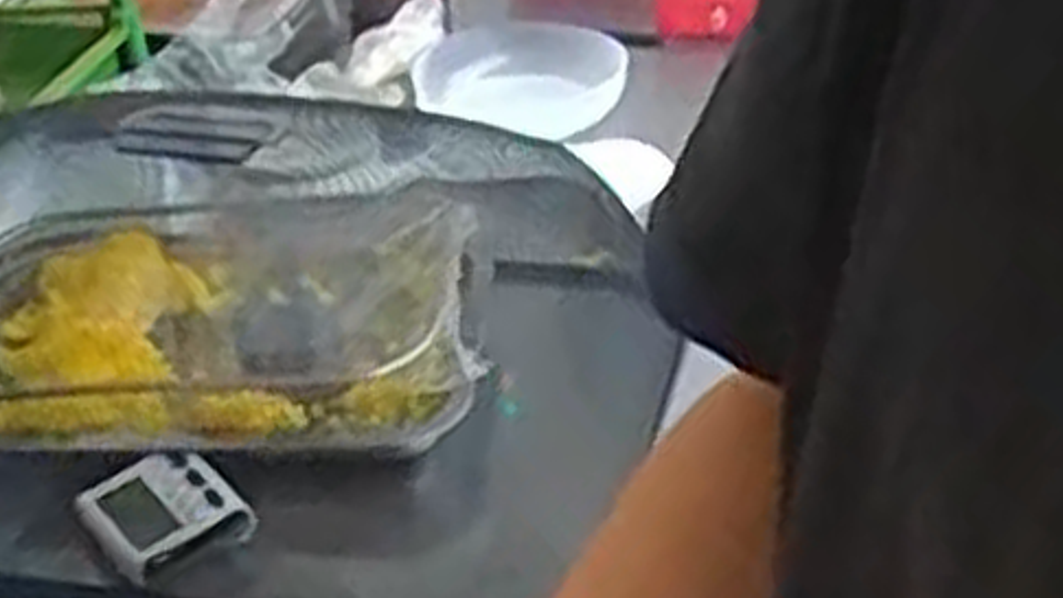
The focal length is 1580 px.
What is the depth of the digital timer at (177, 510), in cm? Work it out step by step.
Opposite edges: (94, 543), (230, 484)
Actual span: about 7.4 cm
Span in pixels = sqrt((230 - 94)^2 + (543 - 484)^2) = 148 px
Depth = focal length * actual span / span in pixels = 1580 * 7.4 / 148 = 79.0 cm
